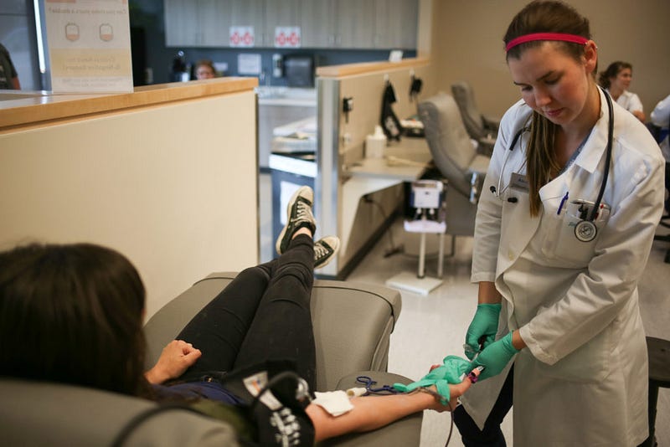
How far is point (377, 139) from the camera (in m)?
3.625
